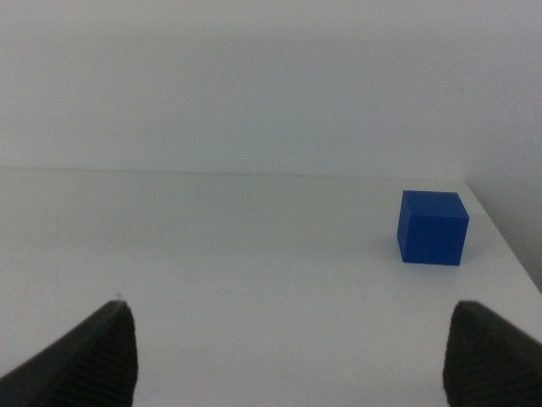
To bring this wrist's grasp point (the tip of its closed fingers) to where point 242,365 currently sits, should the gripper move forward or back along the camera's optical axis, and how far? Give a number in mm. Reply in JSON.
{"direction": "forward", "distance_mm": 241}

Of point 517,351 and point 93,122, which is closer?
point 517,351

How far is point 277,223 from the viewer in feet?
1.784

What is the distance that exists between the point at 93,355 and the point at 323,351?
0.302 metres

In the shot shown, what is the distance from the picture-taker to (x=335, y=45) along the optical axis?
0.586 meters

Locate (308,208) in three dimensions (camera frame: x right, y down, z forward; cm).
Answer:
(4.3, 0.6, 57.8)

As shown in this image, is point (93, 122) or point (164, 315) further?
point (93, 122)

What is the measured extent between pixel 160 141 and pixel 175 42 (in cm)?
12.5

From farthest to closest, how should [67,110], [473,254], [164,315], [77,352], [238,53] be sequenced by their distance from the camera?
[67,110]
[238,53]
[473,254]
[164,315]
[77,352]

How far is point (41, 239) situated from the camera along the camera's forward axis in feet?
1.650

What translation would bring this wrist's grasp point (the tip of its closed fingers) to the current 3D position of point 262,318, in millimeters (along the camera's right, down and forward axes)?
(-12, 60, 287)

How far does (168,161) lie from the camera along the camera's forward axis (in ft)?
2.161

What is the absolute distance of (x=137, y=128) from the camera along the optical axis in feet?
2.102

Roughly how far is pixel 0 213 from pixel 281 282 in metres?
0.322

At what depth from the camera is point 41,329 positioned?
0.384 metres

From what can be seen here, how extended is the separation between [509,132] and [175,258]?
16.76 inches

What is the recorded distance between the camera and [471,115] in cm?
61.5

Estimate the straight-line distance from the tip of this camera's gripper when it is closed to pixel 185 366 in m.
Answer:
0.259

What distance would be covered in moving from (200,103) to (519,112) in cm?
38.1

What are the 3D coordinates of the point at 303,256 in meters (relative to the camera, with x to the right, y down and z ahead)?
(0.031, 0.050, 0.489)

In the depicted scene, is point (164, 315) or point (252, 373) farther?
point (164, 315)

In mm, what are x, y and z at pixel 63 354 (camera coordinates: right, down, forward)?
(-36, 26, 89)

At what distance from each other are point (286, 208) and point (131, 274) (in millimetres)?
196

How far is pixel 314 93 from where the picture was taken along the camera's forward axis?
2.008 feet

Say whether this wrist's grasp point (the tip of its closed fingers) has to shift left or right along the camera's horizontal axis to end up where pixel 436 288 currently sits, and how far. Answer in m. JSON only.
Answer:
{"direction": "right", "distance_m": 0.139}

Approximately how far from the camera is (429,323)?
1.340 feet

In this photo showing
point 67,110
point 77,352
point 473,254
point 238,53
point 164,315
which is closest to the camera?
point 77,352
